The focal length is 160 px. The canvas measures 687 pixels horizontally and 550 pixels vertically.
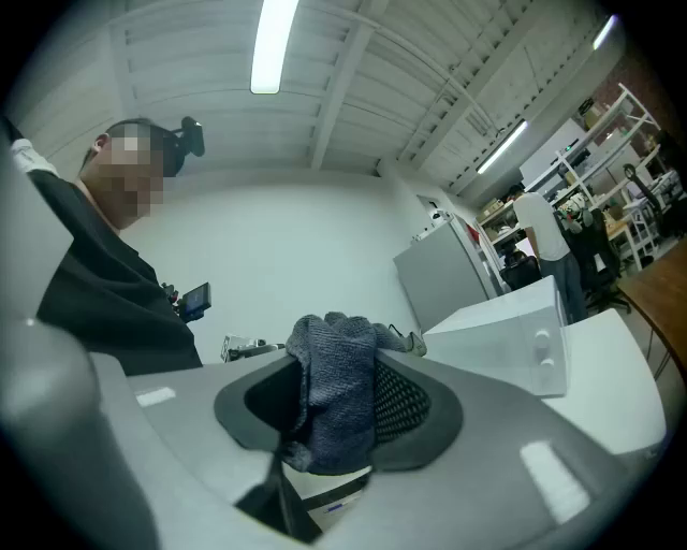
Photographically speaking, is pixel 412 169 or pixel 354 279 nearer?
pixel 354 279

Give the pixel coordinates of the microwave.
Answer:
(521, 337)

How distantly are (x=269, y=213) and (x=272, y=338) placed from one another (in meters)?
0.92

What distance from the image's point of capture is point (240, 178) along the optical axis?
1220mm

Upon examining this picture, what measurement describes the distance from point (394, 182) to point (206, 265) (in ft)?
6.60

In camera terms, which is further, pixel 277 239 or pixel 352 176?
pixel 352 176

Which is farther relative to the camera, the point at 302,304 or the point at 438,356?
the point at 302,304

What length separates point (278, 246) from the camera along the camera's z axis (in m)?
1.09

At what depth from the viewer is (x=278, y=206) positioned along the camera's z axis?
1221 mm

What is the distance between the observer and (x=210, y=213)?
1.00 meters

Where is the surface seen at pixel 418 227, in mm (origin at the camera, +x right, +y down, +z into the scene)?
(793, -462, 1591)

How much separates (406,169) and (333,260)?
168.9 cm

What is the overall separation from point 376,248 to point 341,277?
0.44 metres

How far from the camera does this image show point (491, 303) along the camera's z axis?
1.570ft

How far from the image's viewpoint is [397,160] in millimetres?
1888

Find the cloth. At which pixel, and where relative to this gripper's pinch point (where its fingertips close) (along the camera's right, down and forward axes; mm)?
(335, 392), offset (3, 19, -23)

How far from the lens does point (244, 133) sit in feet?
3.45

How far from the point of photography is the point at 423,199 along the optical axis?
1623 millimetres

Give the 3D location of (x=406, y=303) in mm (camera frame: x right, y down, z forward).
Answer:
(507, 260, 1236)
